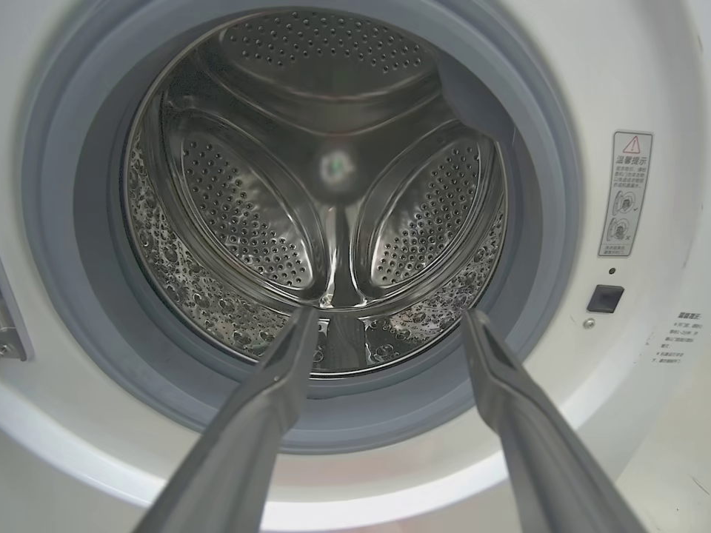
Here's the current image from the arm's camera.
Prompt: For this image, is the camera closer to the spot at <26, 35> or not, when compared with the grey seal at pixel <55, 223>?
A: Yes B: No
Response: A

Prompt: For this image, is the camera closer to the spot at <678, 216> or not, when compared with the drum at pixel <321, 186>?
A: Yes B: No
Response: A

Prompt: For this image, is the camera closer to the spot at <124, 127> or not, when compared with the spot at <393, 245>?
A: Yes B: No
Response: A

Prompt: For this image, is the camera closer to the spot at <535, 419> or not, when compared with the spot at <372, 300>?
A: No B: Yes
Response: B

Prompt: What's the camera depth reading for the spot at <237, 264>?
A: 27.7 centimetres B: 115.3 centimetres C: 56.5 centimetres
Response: C

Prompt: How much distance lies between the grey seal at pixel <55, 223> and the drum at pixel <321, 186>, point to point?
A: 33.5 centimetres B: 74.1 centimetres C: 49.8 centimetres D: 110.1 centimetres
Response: A

